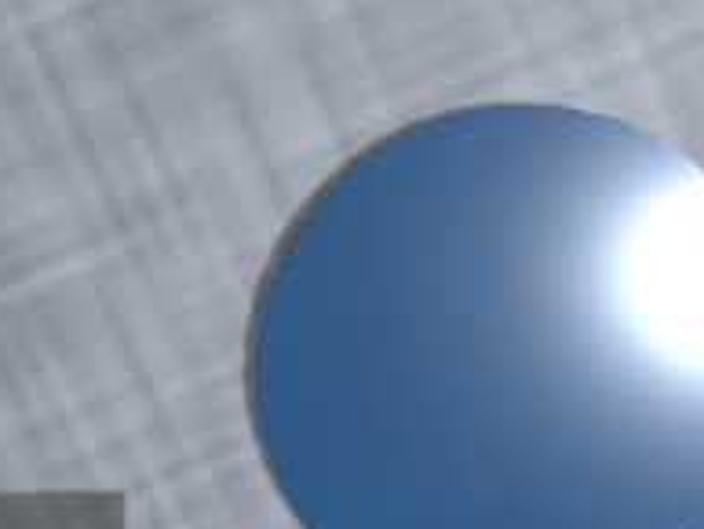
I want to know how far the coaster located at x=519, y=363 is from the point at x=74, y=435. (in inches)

Approximately 3.2 in.

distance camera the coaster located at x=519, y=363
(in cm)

Approximately 22.3 cm.

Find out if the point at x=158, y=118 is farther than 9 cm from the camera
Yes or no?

Yes.

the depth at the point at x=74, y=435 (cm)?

Approximately 22.0 cm.

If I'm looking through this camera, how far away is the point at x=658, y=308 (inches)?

Approximately 8.9 in.

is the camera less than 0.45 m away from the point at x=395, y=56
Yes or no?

Yes.

